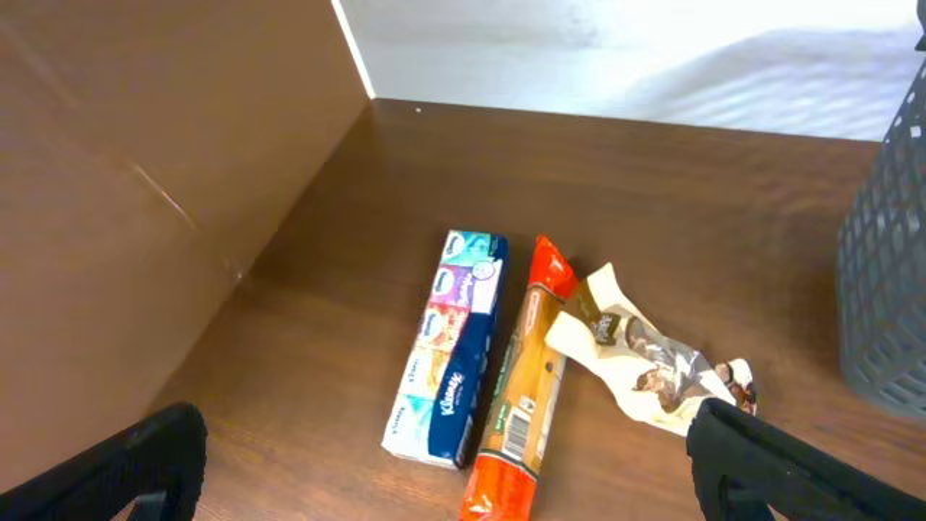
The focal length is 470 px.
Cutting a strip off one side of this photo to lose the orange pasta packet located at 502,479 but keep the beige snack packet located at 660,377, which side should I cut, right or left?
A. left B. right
A

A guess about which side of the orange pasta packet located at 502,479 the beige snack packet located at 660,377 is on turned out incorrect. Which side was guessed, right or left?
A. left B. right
A

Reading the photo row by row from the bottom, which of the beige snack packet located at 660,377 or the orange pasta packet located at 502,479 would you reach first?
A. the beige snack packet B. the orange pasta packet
B

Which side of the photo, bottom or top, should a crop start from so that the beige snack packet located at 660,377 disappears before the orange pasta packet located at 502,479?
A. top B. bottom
A

